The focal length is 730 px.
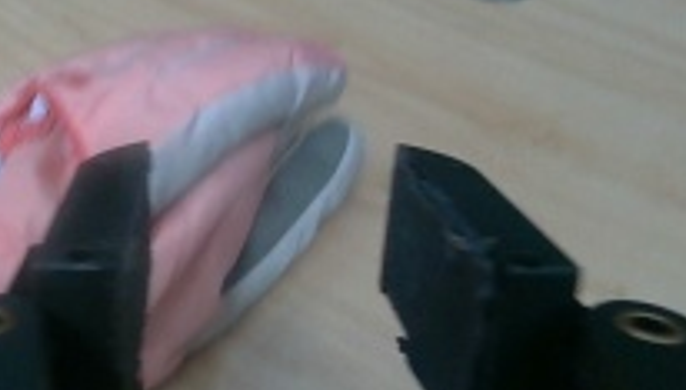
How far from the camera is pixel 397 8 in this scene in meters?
0.38

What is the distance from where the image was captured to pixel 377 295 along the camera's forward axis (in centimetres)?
27.4

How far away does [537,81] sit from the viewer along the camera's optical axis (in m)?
0.36

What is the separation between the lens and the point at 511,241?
0.08 metres

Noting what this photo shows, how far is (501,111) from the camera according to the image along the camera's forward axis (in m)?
0.34

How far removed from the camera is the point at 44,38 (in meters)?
0.33

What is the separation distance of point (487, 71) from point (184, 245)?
211 millimetres

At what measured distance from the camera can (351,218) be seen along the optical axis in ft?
0.96

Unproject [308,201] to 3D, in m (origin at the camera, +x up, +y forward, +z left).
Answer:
(-0.002, 0.263, 0.014)

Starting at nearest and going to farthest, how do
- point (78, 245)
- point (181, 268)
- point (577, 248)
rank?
point (78, 245), point (181, 268), point (577, 248)

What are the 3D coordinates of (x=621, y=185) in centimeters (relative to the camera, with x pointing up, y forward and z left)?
(0.5, 32.9, -11.2)

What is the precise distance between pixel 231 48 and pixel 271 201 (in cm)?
6.3

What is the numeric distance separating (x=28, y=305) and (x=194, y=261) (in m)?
0.14

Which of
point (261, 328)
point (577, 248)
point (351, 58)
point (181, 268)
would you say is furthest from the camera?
point (351, 58)

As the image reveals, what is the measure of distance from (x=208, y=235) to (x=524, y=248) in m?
0.14

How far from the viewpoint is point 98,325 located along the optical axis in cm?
7.0

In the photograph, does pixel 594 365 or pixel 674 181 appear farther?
pixel 674 181

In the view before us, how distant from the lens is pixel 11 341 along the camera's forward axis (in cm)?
6.2

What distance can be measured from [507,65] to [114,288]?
320 mm

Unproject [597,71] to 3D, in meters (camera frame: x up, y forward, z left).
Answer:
(0.059, 0.371, -0.117)

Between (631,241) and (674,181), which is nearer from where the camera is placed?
(631,241)

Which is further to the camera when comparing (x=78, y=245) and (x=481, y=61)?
(x=481, y=61)
